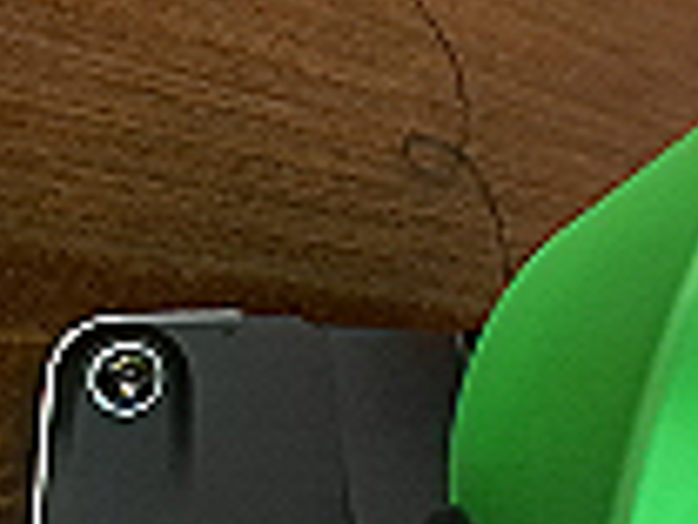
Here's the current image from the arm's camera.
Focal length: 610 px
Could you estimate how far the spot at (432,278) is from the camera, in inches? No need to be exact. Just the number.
38

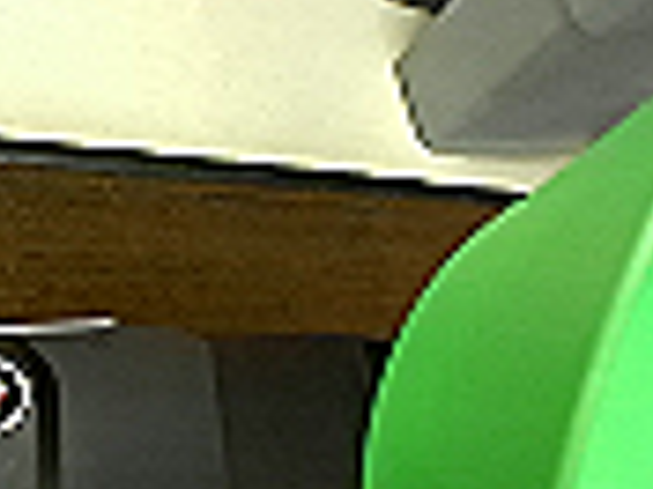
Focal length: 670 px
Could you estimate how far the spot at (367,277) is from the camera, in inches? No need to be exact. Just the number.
40

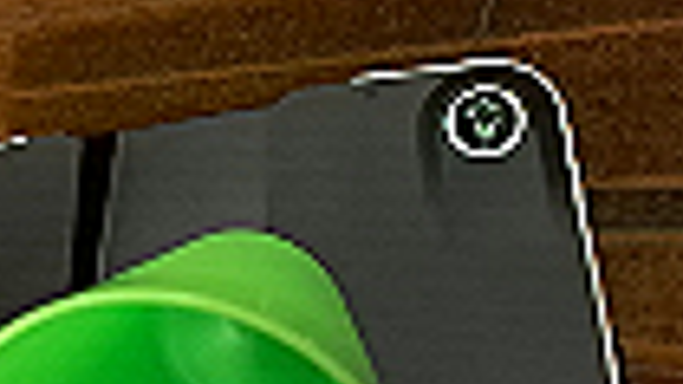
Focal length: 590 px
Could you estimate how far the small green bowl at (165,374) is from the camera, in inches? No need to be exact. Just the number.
7

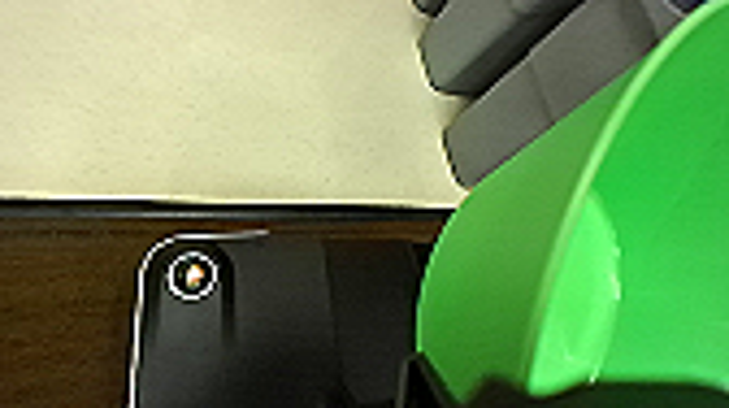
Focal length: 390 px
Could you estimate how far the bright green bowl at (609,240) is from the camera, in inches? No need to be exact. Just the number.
7

